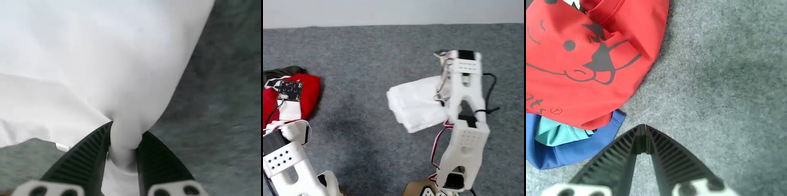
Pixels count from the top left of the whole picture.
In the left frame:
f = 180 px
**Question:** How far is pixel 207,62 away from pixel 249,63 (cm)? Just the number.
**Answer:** 2.9

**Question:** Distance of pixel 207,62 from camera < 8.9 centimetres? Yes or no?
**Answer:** No

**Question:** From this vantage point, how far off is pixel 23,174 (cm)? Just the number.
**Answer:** 22.6

